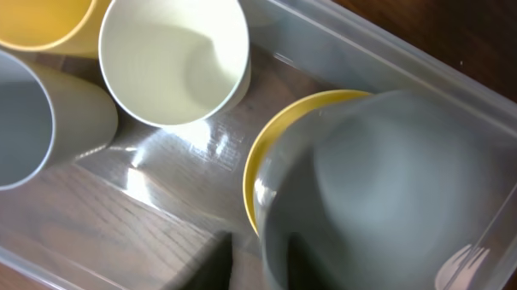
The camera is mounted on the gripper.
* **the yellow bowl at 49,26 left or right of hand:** left
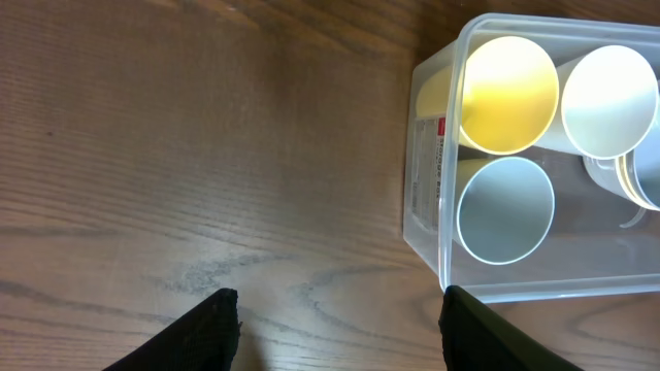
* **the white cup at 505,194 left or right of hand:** right
